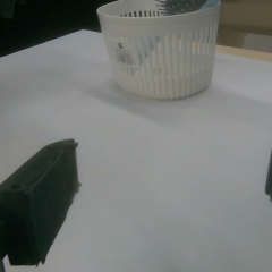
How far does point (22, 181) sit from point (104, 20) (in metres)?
0.276

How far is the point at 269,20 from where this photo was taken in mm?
1470

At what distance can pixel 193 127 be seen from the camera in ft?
0.868

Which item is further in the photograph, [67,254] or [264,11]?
[264,11]

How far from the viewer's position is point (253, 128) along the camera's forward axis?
251mm

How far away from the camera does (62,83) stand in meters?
0.386

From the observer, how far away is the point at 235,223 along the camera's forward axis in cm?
17.1

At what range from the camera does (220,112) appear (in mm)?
280

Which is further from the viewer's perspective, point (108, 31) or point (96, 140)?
point (108, 31)

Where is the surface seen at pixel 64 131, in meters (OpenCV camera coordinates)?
(-0.080, -0.004, 0.285)

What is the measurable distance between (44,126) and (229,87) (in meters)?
0.240

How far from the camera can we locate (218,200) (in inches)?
7.43

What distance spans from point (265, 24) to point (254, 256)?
1.718 meters

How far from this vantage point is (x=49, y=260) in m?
0.168

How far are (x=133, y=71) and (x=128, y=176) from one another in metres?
0.149

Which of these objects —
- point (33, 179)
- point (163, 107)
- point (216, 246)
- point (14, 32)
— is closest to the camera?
point (33, 179)

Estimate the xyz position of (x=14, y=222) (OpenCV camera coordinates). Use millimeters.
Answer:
(-32, 23, 67)
